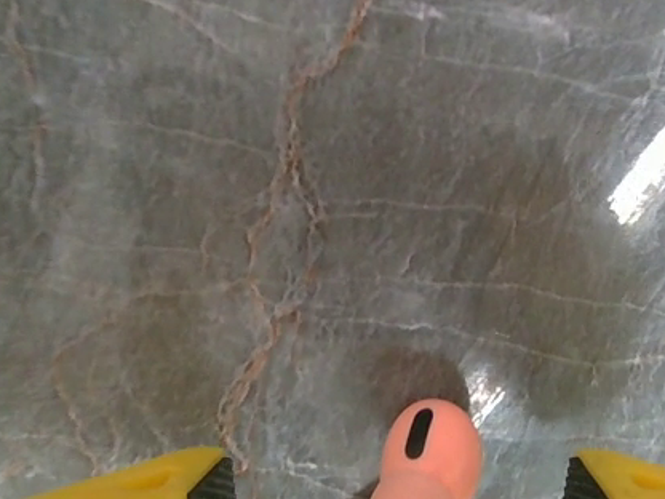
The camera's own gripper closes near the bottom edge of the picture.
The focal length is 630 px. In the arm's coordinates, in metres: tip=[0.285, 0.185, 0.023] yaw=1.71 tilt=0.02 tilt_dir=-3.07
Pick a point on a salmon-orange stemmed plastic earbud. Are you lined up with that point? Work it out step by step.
Salmon-orange stemmed plastic earbud: at (421, 477)
Where the gripper would land: (400, 476)
Offset right in the picture ≈ 0.003 m
Offset up in the picture ≈ 0.001 m
Picture right, in the arm's axes = (cos(yaw), sin(yaw)) = (cos(1.71), sin(1.71)) = (-0.139, 0.990)
Picture up, in the arm's axes = (-sin(yaw), cos(yaw)) = (-0.990, -0.139)
Move = offset right × picture right + offset up × picture up = 0.003 × (-0.139, 0.990) + 0.001 × (-0.990, -0.139) = (-0.001, 0.003) m
New position = tip + move = (0.285, 0.185) + (-0.001, 0.003) = (0.284, 0.188) m
Distance to move = √((-0.001)² + 0.003²) = 0.003 m
Lined up (within 0.02 m)? 0.003 < 0.02, so yes
